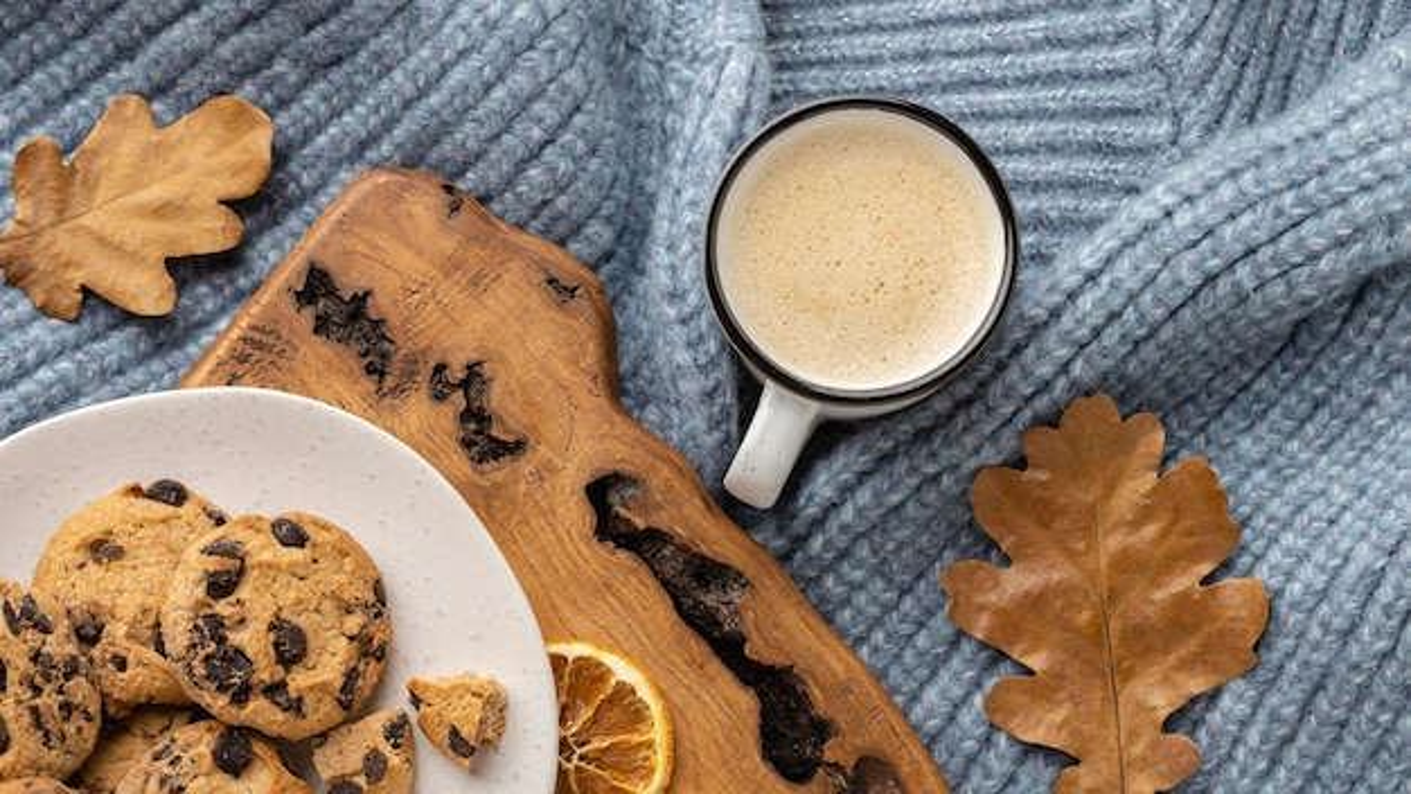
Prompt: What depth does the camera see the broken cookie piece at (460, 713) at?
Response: 66.3 cm.

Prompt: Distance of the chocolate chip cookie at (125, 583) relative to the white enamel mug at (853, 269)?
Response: 21.9 cm.

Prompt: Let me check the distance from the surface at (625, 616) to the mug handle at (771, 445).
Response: 6.6 cm.

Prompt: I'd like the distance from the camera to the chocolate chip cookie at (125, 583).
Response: 67.4 cm.

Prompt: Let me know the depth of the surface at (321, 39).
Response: 75.8 cm.

